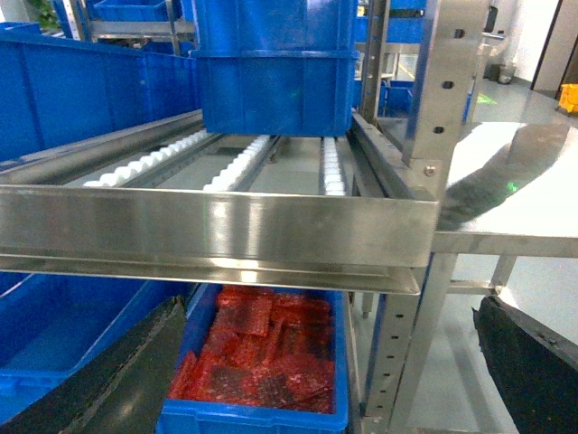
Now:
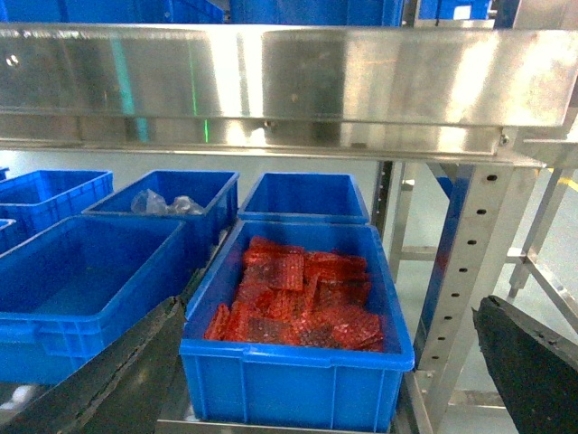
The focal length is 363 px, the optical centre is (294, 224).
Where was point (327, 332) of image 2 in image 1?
[282, 382]
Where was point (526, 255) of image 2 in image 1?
[493, 287]
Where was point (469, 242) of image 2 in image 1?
[397, 315]
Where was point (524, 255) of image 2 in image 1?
[492, 287]
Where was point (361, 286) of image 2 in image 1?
[323, 330]
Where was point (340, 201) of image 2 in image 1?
hidden
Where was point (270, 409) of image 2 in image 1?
out of view
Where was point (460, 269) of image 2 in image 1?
[392, 336]
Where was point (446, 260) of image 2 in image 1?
[380, 328]
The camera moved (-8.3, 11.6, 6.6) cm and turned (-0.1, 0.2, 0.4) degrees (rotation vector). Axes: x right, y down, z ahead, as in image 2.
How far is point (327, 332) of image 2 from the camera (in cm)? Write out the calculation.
Match in image 1: (282, 382)
Lens distortion: small
Corrected for the turn = (282, 382) rotated by (0.1, -0.2, -0.4) degrees = (282, 381)
Disparity in y = 381 - 332 = 49 px
Pixels from centre = 381 - 224 = 157 px
Depth = (focal length * move down - pixels from centre * move ahead) / disparity = (363 * 11.6 - 157 * 6.6) / 49 = (4210.8 - 1036.2) / 49 = 3174.6 / 49 = 64.8 cm
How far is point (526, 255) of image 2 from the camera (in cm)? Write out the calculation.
Match in image 1: (493, 287)
Lens distortion: small
Corrected for the turn = (493, 287) rotated by (0.1, -0.2, -0.4) degrees = (492, 285)
Disparity in x = 492 - 526 = -34 px
Pixels from centre = 492 - 294 = 198 px
Depth = (focal length * move right - pixels from centre * move ahead) / disparity = (363 * (-8.3) - 198 * 6.6) / (-34) = (-3012.9 - 1306.8) / (-34) = -4319.7 / (-34) = 127.0 cm
